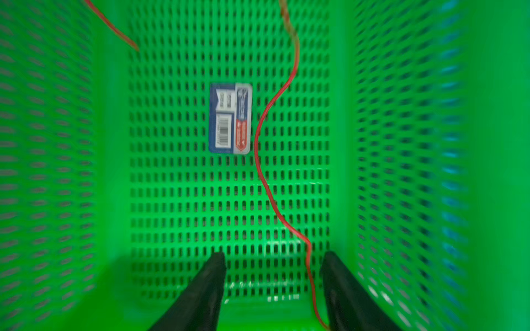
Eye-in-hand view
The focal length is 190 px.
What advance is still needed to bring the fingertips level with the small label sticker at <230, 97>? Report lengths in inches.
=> 4 in
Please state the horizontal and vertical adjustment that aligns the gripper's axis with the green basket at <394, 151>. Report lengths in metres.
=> Right 0.08 m, then up 0.04 m
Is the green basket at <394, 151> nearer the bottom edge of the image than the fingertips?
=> No
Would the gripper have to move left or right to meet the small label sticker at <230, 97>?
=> Left
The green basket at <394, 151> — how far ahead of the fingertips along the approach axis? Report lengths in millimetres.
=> 41 mm
